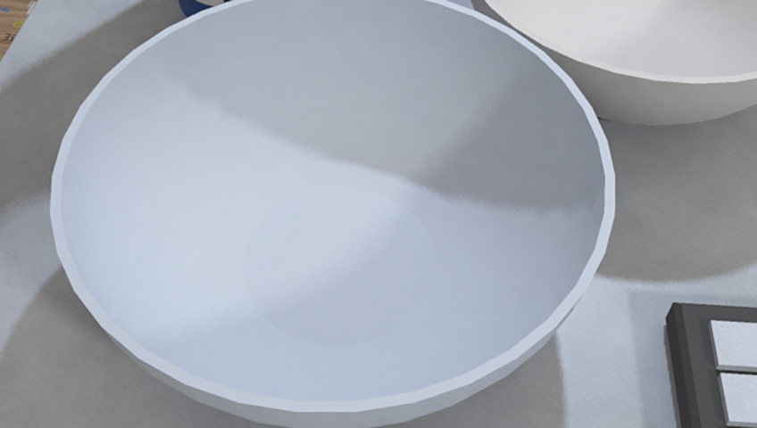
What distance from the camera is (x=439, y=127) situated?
0.34 meters

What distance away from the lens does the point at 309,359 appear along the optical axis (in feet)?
0.96

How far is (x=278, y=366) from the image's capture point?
0.29m

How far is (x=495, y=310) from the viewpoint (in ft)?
0.97

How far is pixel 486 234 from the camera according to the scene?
12.61 inches

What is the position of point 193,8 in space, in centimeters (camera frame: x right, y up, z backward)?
(-8.1, 9.0, -39.8)

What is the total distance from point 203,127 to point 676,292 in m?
0.18

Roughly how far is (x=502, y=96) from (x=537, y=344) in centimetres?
11.4

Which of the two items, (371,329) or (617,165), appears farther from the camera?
(617,165)

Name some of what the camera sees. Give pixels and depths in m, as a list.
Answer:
- bowl (333, 207): 0.335 m

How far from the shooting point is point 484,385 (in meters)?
0.24

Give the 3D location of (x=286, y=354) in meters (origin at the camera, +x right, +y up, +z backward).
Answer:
(-0.030, -0.046, -0.295)

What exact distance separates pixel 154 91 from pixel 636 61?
0.662ft

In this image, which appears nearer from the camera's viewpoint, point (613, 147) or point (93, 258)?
point (93, 258)

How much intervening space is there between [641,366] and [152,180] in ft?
0.58

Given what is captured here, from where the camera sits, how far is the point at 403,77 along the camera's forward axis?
0.34m

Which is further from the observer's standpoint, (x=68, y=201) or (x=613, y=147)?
(x=613, y=147)

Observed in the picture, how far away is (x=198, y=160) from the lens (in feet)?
1.08
